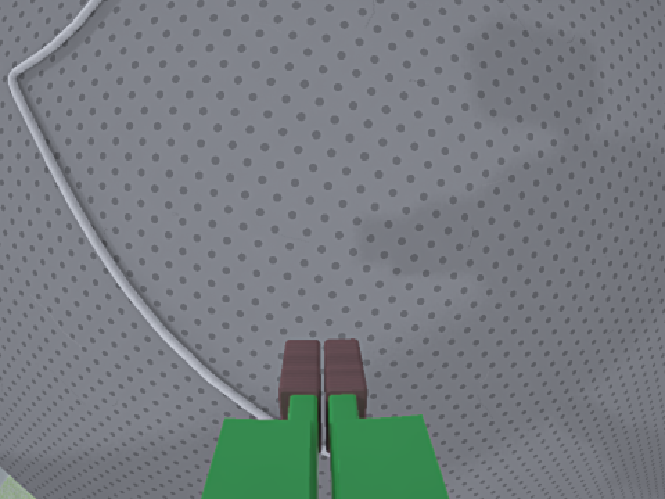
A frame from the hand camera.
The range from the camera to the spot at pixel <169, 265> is 0.166 m.
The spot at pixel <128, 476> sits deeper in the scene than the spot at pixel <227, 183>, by 0.047 m.
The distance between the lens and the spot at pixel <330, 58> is 0.145 m.
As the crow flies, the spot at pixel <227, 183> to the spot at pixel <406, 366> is 0.121 m.
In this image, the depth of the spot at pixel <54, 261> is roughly 0.163 m.
